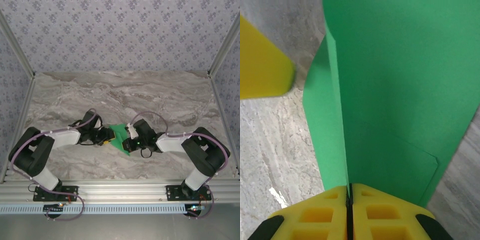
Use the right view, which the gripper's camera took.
How far above or below the gripper's pointing line is the paper at [402, 90] in the wrist camera image, in cm? A rough figure will do.
Answer:
Up 5 cm
how far till the fingertips are even with the paper at [402, 90]
In cm, please. A rough figure will do.
Answer:
2 cm
Left or right: where is the paper at [402, 90] relative to the jaws?
Answer:
Right
